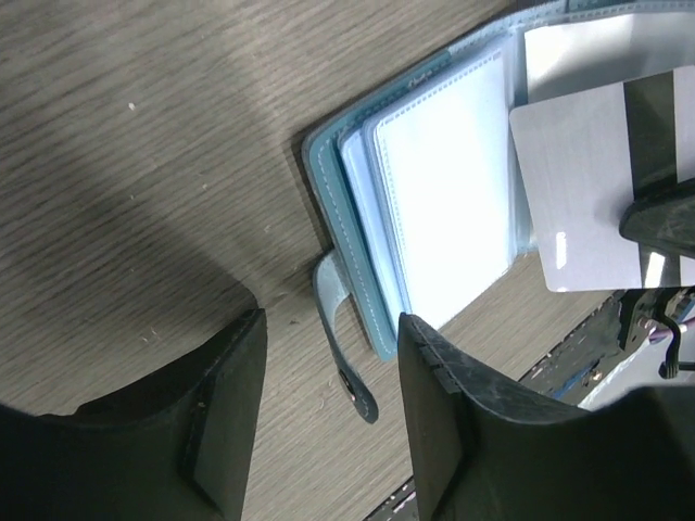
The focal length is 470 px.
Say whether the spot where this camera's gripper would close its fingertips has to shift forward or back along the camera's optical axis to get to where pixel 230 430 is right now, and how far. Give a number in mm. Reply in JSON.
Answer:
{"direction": "back", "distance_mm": 51}

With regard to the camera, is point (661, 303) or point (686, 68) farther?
point (661, 303)

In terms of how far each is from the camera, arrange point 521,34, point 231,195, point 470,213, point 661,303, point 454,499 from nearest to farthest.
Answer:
point 454,499, point 231,195, point 521,34, point 470,213, point 661,303

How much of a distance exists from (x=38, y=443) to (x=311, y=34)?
0.108m

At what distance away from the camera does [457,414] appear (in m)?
0.073

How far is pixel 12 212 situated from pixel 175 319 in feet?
0.165

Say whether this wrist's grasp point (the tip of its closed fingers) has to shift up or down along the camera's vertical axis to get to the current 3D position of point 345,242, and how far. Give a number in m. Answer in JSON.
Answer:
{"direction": "up", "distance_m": 0.024}

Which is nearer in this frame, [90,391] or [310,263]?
[90,391]

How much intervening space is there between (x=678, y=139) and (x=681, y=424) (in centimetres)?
15.4

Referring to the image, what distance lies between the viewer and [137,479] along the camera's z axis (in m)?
0.054

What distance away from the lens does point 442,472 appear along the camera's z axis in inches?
3.28

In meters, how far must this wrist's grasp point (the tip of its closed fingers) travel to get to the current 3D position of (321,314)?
0.008

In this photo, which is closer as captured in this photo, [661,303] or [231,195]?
[231,195]

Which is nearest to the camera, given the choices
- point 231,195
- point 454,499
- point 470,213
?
point 454,499

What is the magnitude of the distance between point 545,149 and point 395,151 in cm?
6.3

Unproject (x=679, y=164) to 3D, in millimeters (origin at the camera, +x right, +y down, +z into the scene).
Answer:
(110, -32, 157)

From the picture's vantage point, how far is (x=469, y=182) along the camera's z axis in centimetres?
16.4

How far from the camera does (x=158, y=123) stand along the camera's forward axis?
0.350ft

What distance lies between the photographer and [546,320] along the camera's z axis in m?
0.286

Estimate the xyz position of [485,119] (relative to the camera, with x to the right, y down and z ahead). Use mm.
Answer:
(45, -46, 155)

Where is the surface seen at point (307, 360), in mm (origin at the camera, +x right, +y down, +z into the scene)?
(-15, 38, 176)

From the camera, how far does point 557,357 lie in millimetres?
327

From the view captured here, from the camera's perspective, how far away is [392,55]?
135 mm

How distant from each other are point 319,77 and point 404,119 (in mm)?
27

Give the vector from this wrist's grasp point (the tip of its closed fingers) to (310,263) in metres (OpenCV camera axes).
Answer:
(-0.006, -0.018, 0.004)

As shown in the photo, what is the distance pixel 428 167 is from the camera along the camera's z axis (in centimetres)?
14.9
